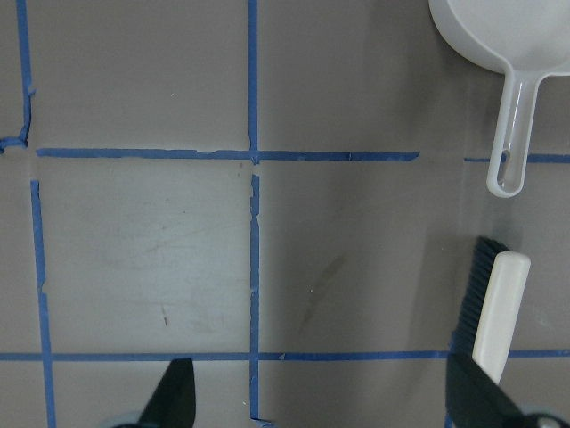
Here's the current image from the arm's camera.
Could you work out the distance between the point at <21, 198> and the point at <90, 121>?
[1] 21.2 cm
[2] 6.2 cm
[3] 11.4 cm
3
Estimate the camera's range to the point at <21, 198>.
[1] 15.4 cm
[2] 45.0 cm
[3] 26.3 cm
2
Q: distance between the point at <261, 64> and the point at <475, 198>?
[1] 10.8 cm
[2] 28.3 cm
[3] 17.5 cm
2
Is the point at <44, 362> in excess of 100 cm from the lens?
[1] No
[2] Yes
1
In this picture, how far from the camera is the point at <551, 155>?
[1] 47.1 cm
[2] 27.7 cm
1
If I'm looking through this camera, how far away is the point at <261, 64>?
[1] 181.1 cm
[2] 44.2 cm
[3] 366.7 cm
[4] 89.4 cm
2
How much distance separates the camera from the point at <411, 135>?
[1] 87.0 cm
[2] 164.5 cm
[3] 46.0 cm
3
